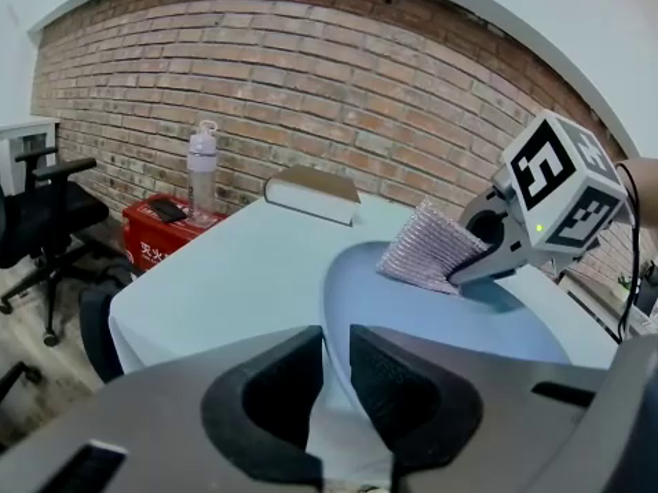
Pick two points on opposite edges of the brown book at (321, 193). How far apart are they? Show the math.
Actual size: about 15.8 cm
Opposite edges: (268, 179), (358, 204)
Apparent size = sqrt((358 - 268)^2 + (204 - 179)^2) = 93 px
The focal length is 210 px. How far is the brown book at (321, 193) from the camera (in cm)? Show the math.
Distance = focal length * actual size / apparent size = 210 * 15.8 / 93 = 35.7 cm
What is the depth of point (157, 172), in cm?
66.5
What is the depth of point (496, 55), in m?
0.490
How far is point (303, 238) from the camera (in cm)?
27.6
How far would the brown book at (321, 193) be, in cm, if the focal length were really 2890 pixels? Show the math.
Distance = focal length * actual size / apparent size = 2890 * 15.8 / 93 = 491.0 cm
